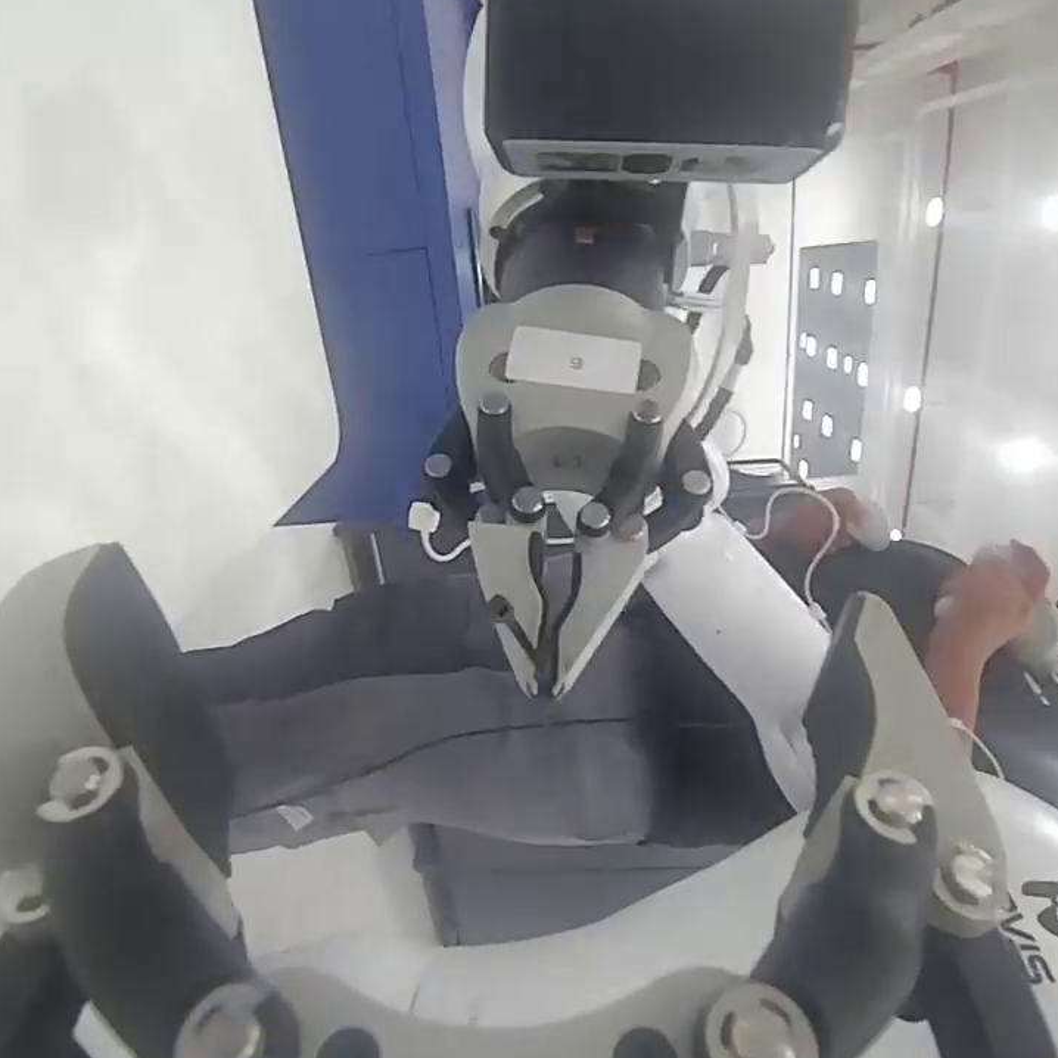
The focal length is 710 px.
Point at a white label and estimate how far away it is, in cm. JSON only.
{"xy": [554, 357], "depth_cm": 20.7}
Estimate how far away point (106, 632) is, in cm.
8.9
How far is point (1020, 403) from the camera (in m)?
5.788
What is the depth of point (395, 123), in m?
0.711
